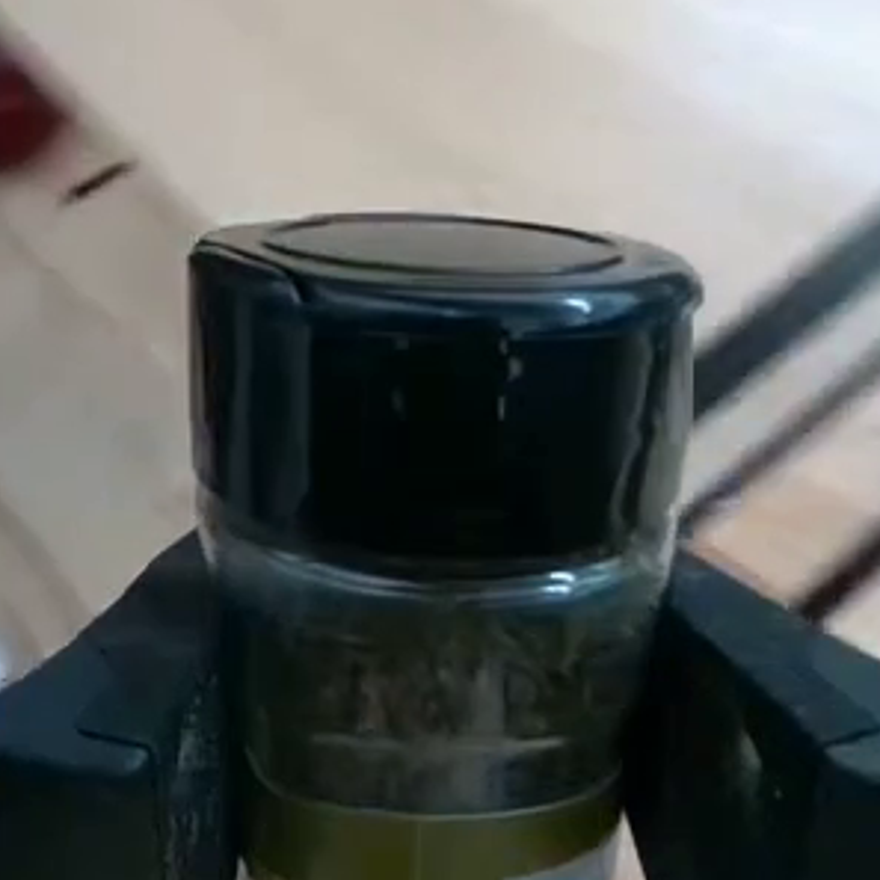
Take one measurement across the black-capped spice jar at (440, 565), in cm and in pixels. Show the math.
Actual span ≈ 3.8 cm
Endpoints: (208, 565), (671, 565)
Span in pixels = 671 − 208 = 463 px
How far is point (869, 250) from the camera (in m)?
0.21
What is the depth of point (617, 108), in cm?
25.3
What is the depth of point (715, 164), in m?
0.23
